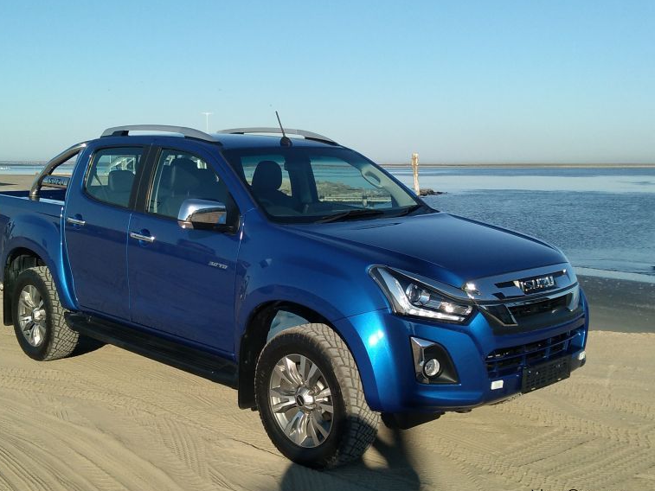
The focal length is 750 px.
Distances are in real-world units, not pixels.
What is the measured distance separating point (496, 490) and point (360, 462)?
0.76 metres

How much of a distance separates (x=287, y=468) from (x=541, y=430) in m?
1.67

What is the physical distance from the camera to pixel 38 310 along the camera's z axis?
6.17 meters

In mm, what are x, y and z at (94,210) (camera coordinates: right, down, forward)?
(-1732, -261, 5538)

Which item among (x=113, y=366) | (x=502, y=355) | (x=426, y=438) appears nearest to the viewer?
(x=502, y=355)

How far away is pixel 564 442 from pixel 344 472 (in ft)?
4.62

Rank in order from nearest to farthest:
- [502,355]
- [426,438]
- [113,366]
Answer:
[502,355] < [426,438] < [113,366]

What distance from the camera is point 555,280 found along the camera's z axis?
4.20 metres

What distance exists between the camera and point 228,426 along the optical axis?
471 centimetres

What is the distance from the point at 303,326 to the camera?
13.2ft

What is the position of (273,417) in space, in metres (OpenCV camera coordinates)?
(-0.30, 0.97, 4.20)

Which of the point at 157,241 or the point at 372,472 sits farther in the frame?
the point at 157,241

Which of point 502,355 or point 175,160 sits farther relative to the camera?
point 175,160

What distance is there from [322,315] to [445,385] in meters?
0.73

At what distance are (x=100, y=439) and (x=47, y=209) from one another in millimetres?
2345

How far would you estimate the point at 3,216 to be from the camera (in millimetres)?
6511

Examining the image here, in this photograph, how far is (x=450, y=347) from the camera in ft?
12.0

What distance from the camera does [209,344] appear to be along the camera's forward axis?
4667mm

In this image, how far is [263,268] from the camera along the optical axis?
4.24 m

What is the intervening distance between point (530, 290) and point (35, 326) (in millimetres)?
4217

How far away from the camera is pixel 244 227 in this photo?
4.45 metres

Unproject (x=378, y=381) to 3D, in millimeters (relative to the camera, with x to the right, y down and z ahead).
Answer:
(251, 671, 3665)
